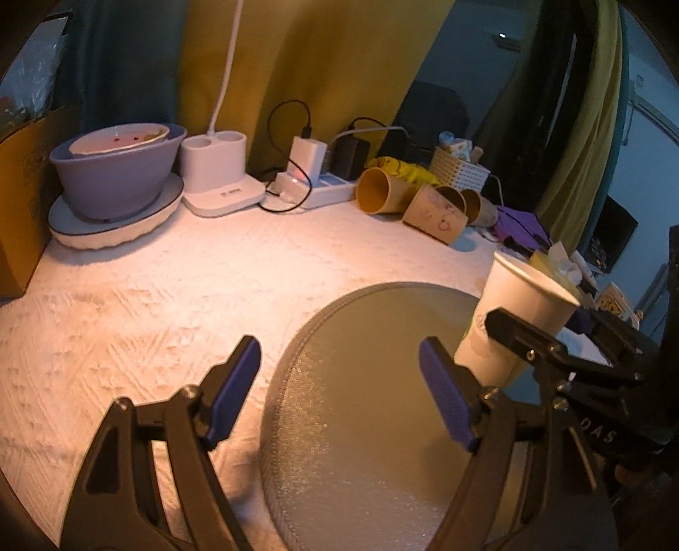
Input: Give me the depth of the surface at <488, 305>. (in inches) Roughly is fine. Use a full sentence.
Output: From the viewpoint of this photo, the surface at <488, 305> is 5 inches away.
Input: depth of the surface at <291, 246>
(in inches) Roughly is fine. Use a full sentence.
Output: The camera sees the surface at <291, 246> at a depth of 10 inches.
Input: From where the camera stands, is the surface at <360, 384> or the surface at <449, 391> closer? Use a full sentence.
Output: Checking the surface at <360, 384> against the surface at <449, 391>, the one with less depth is the surface at <449, 391>.
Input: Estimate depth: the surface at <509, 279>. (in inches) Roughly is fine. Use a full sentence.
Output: From where the picture was taken, the surface at <509, 279> is about 5 inches away.
